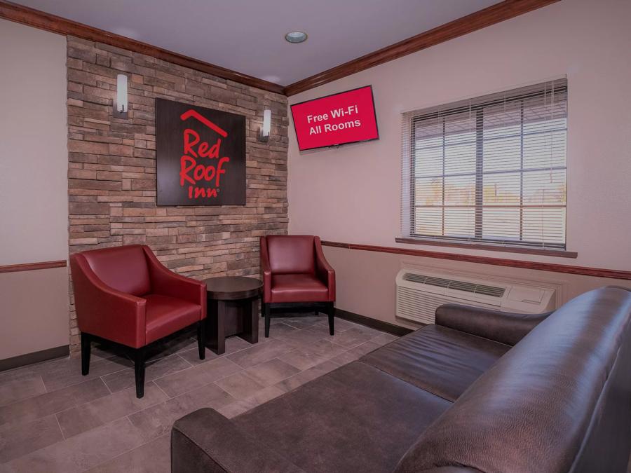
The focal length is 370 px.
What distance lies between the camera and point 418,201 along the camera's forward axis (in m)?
3.57

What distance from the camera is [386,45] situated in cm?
352

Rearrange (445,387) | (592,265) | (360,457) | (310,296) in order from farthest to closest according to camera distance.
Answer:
(310,296) → (592,265) → (445,387) → (360,457)

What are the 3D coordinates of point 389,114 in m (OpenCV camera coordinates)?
(0.75, -1.23, 3.69)

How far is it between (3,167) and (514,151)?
3986 mm

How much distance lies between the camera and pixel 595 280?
2.49 m

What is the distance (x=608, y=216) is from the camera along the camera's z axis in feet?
8.01

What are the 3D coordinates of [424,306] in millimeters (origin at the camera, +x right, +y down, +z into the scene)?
(999, 642, 3355)

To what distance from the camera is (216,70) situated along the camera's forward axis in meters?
3.96

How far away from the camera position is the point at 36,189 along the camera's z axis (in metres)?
2.96

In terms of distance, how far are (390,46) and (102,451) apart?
12.7 feet

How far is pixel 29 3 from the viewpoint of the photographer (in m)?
2.75

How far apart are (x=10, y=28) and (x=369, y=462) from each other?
3797 millimetres

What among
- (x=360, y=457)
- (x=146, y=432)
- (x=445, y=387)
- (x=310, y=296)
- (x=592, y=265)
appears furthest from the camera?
(x=310, y=296)

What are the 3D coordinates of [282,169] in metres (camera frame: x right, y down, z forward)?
(-0.43, -0.87, 4.80)

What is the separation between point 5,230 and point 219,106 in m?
2.29

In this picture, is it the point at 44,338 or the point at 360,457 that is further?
the point at 44,338

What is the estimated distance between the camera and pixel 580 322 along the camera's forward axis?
1.12 m

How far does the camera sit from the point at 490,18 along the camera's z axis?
2.89m

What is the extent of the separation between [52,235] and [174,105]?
1.64m

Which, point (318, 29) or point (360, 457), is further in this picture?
point (318, 29)

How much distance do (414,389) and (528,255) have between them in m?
1.75
